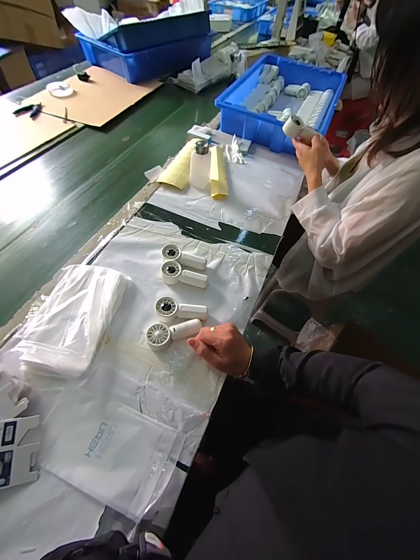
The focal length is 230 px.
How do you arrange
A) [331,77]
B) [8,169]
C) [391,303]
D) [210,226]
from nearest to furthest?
1. [210,226]
2. [8,169]
3. [331,77]
4. [391,303]

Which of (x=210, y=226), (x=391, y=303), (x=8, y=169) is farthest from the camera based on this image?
(x=391, y=303)

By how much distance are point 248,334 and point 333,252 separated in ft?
2.501

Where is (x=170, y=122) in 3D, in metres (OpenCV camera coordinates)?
(-0.169, -0.677, 0.980)

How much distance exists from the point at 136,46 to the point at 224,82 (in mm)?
449

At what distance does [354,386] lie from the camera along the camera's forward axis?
0.332 metres

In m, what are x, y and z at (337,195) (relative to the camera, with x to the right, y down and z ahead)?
(0.339, -0.225, 0.608)

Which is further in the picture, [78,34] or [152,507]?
[78,34]

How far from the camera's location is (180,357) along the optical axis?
1.488 feet

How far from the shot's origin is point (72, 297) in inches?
19.14

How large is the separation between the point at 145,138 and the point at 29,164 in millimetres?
408

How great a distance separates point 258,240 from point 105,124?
0.804 m

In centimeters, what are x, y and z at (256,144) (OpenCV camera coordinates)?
(18.2, -53.0, 89.3)

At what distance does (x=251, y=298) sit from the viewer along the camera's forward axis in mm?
534

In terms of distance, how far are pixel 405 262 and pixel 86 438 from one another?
2.190 metres

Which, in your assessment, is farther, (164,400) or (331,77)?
(331,77)

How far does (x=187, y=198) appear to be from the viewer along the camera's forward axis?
27.44 inches

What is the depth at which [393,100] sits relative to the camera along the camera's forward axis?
42.4 cm

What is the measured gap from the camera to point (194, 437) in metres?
0.385

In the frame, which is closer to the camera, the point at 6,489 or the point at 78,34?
the point at 6,489

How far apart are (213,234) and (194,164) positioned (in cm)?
22.1

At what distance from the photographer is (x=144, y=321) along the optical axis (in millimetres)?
482

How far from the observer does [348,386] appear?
0.338m
